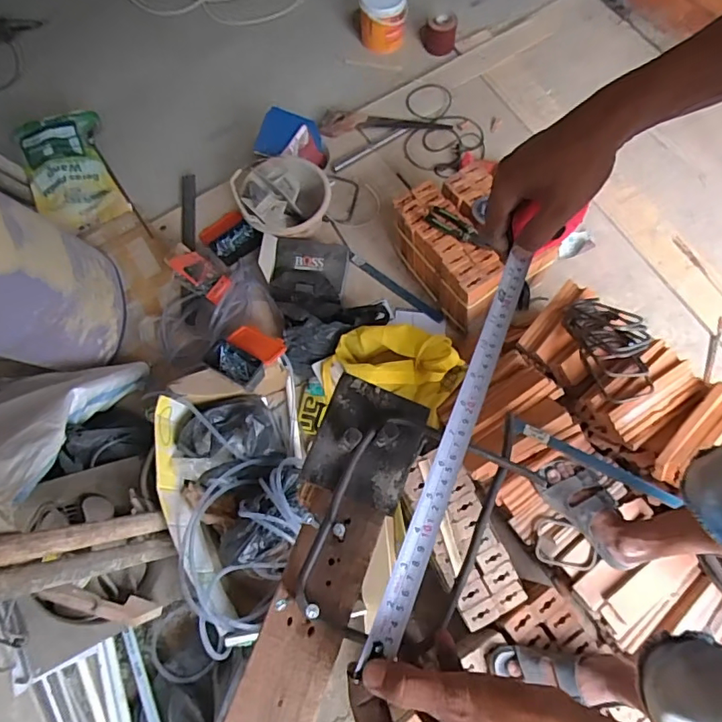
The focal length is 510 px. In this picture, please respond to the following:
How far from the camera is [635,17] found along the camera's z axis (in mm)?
1860

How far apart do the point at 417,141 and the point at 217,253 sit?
2.469 ft

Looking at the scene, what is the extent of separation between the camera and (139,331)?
142.4 cm

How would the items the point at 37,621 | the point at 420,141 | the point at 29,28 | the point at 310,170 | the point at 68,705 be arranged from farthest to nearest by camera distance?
the point at 29,28
the point at 420,141
the point at 310,170
the point at 68,705
the point at 37,621

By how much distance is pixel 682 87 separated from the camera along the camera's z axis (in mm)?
347

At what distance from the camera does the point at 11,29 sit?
1.858 m

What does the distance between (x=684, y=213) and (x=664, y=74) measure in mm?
1463

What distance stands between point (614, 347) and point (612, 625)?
0.564 meters

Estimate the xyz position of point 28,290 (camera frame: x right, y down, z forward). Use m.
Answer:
(-0.728, -0.156, 1.132)

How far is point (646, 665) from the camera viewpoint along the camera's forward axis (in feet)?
2.173

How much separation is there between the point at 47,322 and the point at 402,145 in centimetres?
116.8

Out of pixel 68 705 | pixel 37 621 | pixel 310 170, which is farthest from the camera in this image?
pixel 310 170

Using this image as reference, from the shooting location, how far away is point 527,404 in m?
1.103

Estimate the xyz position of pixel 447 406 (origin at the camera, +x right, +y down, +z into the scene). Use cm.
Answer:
(20.0, 10.6, 119.1)

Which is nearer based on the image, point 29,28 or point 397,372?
point 397,372

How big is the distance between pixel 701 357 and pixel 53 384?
1714 mm

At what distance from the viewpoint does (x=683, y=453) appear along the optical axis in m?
0.985

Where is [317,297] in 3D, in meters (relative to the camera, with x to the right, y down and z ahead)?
(-0.119, -0.175, 1.410)

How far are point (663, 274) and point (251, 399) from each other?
4.044ft

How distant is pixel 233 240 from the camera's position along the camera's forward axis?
1523 millimetres

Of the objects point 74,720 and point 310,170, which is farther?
point 310,170

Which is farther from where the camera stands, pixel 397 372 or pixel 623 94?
pixel 397 372

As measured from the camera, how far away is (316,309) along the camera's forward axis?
4.555 feet
